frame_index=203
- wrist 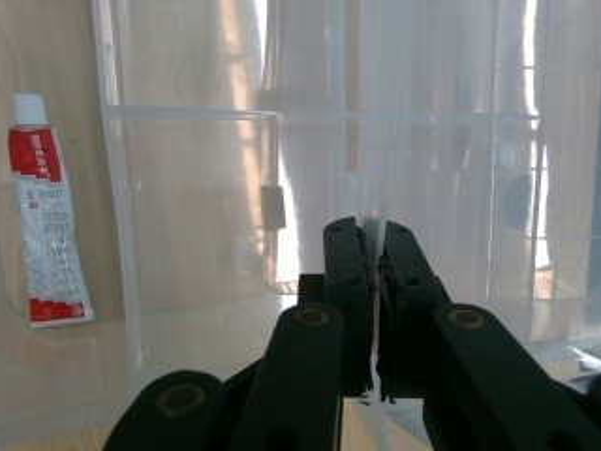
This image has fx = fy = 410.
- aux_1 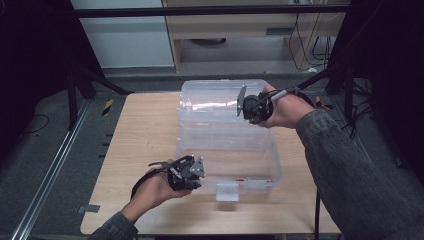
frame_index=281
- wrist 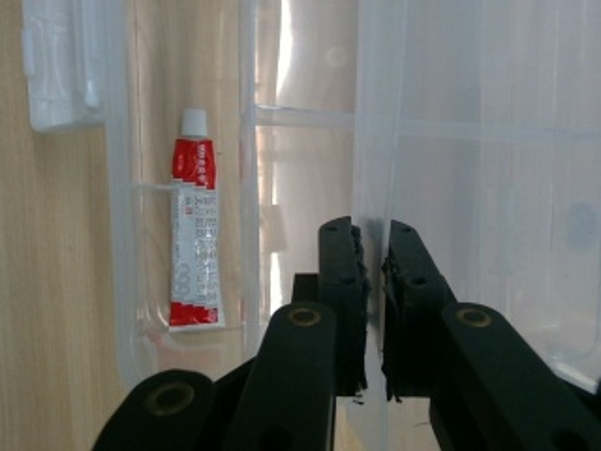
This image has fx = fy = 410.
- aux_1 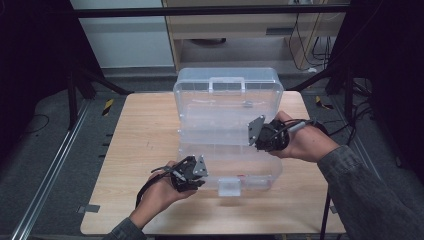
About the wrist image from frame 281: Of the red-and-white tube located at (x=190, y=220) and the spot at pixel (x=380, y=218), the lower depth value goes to the spot at pixel (x=380, y=218).
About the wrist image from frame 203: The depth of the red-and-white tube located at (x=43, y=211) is 21.4cm.
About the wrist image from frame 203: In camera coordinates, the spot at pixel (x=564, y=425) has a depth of 4.8cm.
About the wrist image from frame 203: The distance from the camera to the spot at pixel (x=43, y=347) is 24.1cm.
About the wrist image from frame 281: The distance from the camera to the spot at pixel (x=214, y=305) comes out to 23.2cm.
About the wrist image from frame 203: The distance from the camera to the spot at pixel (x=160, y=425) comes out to 5.4cm.
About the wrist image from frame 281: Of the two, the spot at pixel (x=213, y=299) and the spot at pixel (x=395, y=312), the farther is the spot at pixel (x=213, y=299).
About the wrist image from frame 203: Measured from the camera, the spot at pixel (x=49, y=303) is 22.9cm away.
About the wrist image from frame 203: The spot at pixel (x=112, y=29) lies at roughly 21.7cm from the camera.
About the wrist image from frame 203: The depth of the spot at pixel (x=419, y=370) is 8.0cm.
